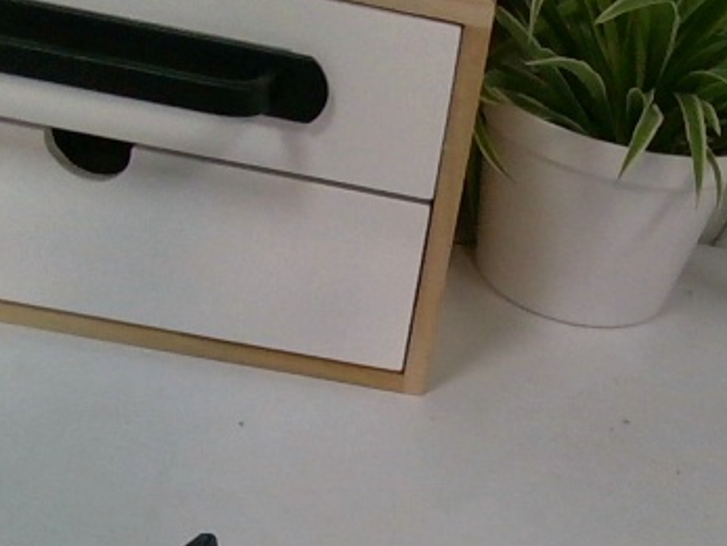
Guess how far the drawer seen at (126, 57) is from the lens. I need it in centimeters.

The drawer seen at (126, 57) sits about 36.4 cm away.

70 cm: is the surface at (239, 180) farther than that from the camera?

no

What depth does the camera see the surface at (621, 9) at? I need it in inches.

It's about 16.0 in away.

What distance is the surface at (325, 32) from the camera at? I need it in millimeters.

The surface at (325, 32) sits about 362 mm away.

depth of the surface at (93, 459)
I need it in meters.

0.393 m, roughly.

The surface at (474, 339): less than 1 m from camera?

yes

